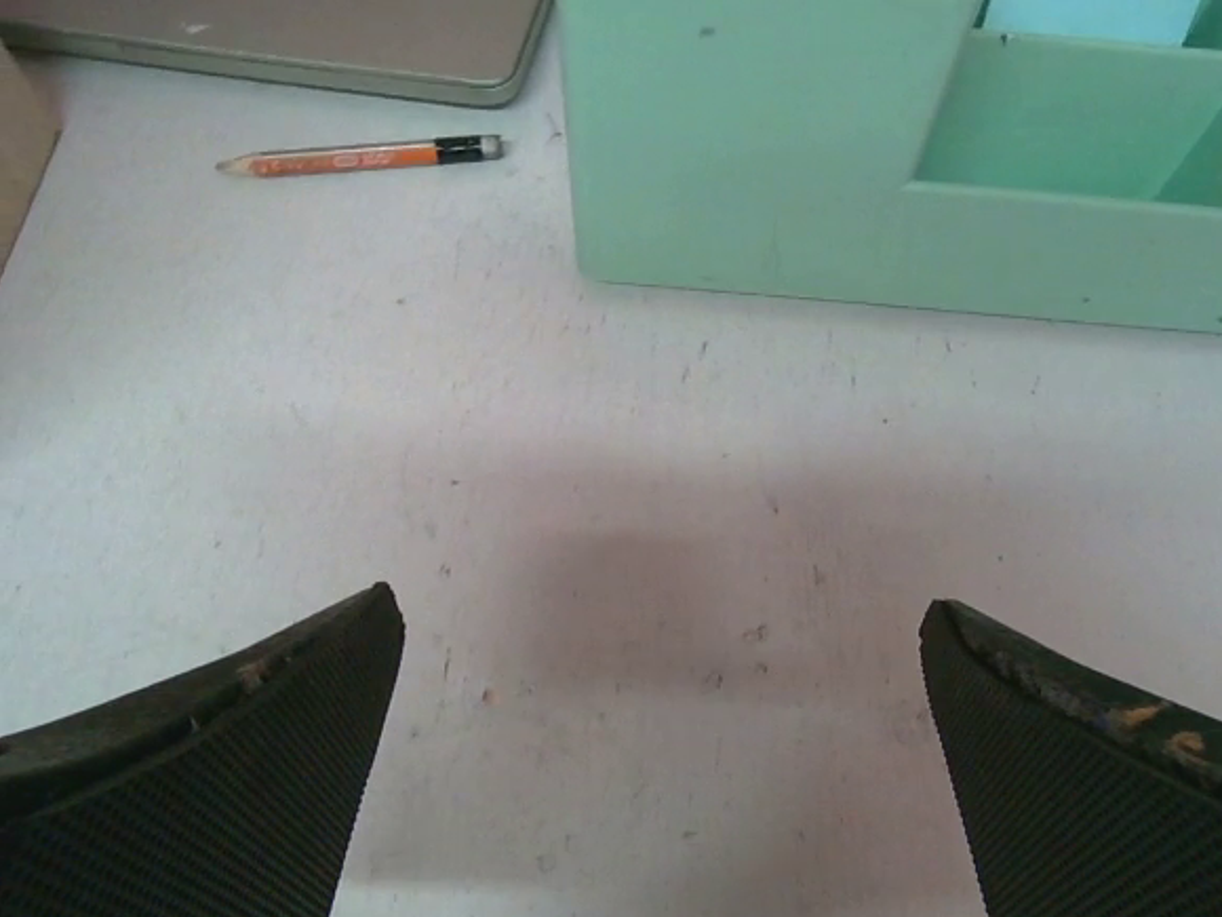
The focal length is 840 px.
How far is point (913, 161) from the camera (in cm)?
19.3
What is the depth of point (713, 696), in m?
0.19
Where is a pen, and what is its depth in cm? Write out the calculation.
Location: (445, 148)
Endpoints: (217, 168), (501, 146)
Size in the image = sqrt((501 - 217)^2 + (168 - 146)^2) = 285 px
True size ≈ 8.6 cm
Distance from the camera = focal length * true size / size in the image = 840 * 8.6 / 285 = 25.3 cm
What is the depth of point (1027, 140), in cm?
21.2
